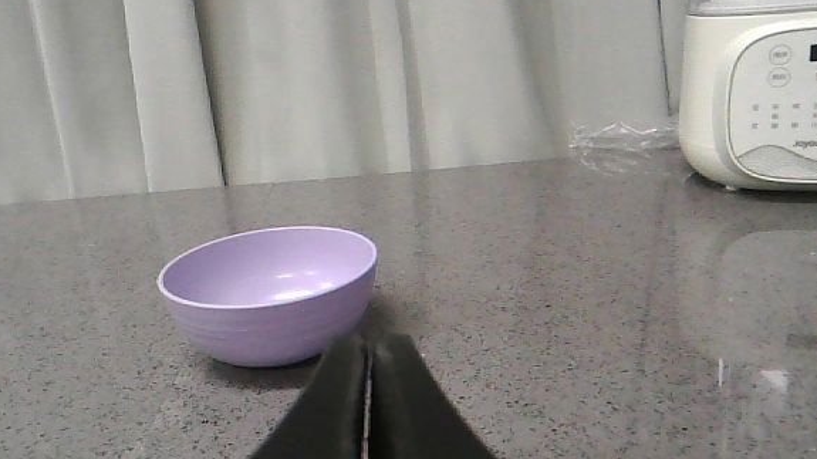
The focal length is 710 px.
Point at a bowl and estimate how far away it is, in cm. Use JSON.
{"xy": [297, 300], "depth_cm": 37.1}
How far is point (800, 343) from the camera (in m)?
0.401
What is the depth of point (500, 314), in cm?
46.6
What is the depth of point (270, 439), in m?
0.084
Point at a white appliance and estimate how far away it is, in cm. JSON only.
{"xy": [752, 122], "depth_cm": 61.6}
